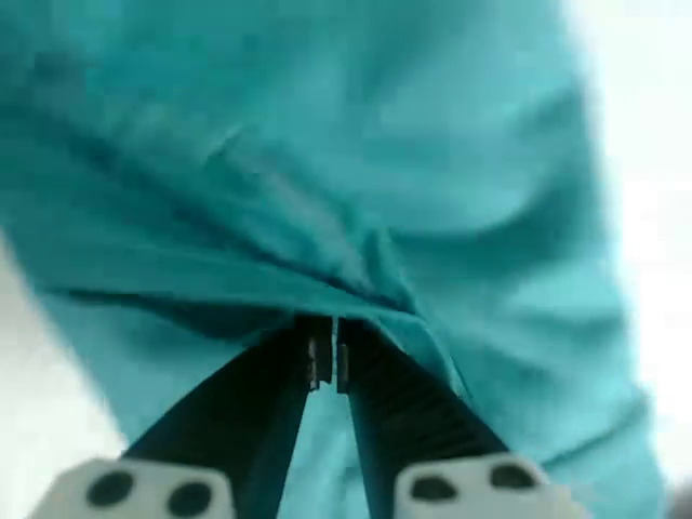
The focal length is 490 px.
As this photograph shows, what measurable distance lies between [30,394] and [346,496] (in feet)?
0.31

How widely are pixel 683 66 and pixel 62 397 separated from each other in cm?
18.1

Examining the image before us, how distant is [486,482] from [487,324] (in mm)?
64

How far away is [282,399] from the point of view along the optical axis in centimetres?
9.7

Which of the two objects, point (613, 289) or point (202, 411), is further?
point (613, 289)

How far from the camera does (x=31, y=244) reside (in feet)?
0.39

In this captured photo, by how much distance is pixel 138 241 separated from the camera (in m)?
0.12

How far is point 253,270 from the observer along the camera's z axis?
0.407 feet

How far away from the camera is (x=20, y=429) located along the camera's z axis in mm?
139

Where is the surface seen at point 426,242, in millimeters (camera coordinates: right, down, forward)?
(22, -2, 124)

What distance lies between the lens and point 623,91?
0.12 m

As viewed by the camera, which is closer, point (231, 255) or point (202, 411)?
point (202, 411)

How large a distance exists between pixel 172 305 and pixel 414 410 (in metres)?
0.07

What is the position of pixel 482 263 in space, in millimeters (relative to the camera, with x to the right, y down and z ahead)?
(37, 3, 127)

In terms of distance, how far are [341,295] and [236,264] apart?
0.092ft

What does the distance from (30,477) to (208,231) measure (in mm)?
96

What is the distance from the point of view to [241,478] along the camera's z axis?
0.08 metres

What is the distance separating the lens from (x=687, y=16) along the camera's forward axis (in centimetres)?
11.3

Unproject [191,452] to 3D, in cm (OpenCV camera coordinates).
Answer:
(-2.5, 3.4, 8.2)

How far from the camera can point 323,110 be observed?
0.357 feet

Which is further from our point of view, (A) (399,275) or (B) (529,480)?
(A) (399,275)
